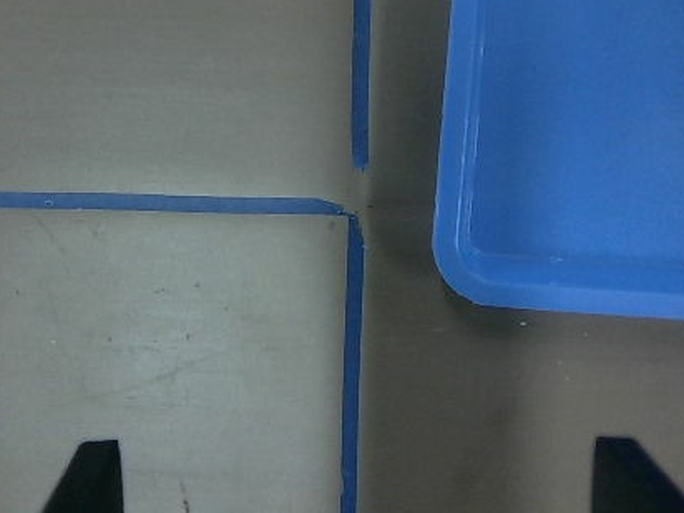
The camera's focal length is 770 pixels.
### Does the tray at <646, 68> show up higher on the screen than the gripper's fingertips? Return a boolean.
true

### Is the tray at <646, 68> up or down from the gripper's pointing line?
up

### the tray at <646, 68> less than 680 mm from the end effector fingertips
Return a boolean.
true

